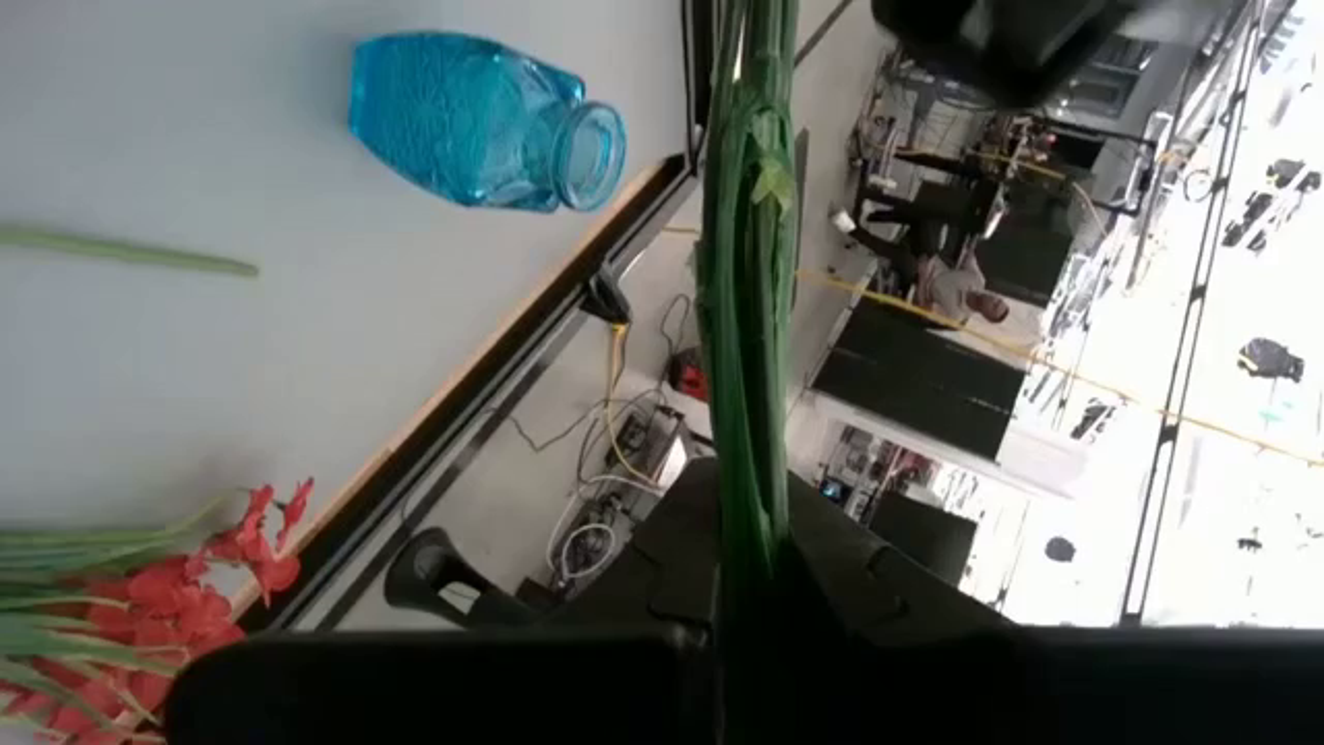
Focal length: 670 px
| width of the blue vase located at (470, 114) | 0.067 meters |
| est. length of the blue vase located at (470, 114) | 0.134 meters |
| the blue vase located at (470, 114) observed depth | 0.281 meters |
